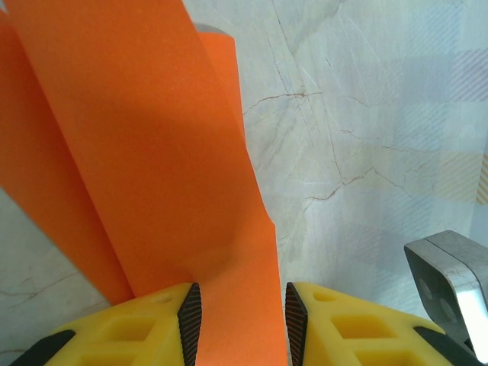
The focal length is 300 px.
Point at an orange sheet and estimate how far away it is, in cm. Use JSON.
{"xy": [151, 129], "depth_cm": 7.5}
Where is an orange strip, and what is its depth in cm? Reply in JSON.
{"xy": [40, 175], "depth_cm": 6.2}
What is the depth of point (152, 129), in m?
0.075
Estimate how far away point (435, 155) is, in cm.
26.9
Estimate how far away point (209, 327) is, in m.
0.099
